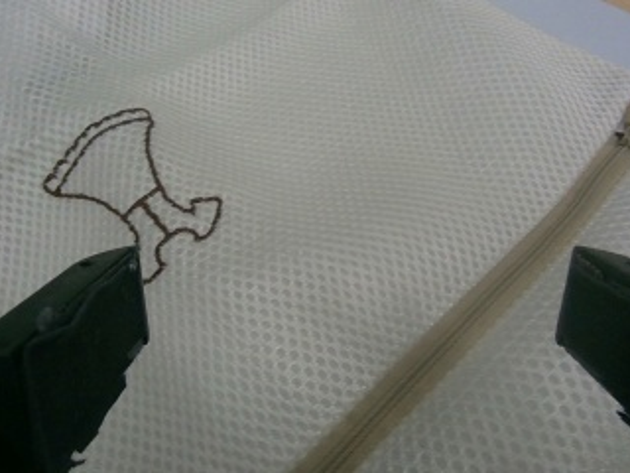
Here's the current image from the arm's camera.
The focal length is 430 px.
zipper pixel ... column 489, row 296
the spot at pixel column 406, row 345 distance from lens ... 5.5 inches
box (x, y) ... box not found
